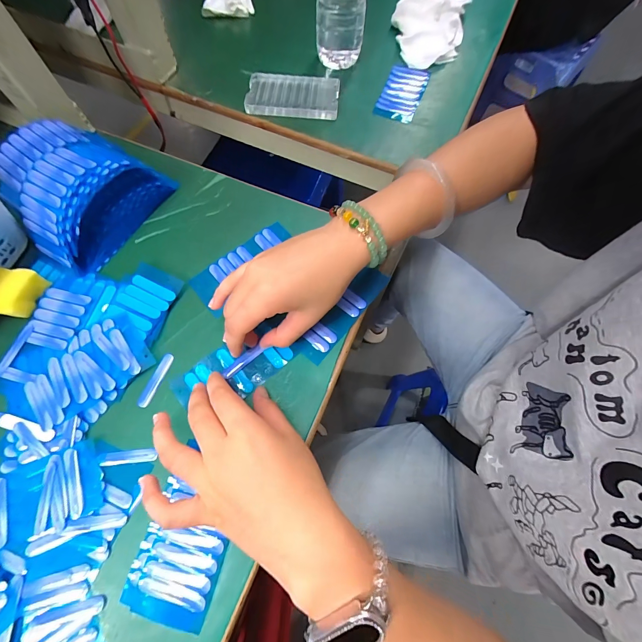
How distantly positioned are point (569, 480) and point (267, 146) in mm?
510

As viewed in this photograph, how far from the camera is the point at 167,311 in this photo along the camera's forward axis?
0.308 metres

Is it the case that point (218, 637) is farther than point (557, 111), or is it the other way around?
point (557, 111)

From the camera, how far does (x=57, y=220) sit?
11.22 inches

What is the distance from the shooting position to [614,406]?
0.737ft

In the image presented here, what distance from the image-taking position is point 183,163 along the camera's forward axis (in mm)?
385

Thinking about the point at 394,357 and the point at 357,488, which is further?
the point at 394,357

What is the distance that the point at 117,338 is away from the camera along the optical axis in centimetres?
29.2

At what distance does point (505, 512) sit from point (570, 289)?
0.222m

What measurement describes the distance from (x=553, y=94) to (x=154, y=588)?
0.517 metres

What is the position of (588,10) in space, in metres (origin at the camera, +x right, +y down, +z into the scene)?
(0.786, -0.914, 0.909)

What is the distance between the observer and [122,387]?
0.918 ft

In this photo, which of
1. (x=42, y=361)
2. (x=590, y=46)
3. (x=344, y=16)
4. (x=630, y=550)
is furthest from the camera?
(x=590, y=46)

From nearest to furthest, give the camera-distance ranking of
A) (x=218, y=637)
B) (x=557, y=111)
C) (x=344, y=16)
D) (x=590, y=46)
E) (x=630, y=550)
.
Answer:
(x=630, y=550), (x=218, y=637), (x=557, y=111), (x=344, y=16), (x=590, y=46)

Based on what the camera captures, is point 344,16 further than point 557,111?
Yes

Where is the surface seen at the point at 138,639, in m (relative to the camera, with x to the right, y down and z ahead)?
(-0.130, 0.228, 0.221)

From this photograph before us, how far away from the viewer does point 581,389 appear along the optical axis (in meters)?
0.240

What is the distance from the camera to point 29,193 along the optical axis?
0.292 m

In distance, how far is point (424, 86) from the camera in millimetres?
448

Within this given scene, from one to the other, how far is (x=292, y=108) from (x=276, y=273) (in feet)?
0.987

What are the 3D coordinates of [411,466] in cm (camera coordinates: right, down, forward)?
(13.0, 20.9, 44.4)

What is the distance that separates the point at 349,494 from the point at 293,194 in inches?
25.52

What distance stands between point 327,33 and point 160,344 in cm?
46.9
